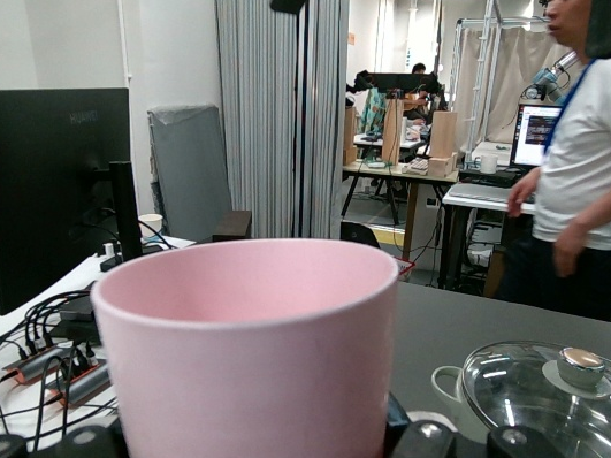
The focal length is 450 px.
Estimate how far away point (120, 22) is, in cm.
198.7
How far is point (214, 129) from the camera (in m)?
2.49
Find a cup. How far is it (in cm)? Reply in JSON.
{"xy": [251, 368], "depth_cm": 7.6}
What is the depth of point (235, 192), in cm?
262.7
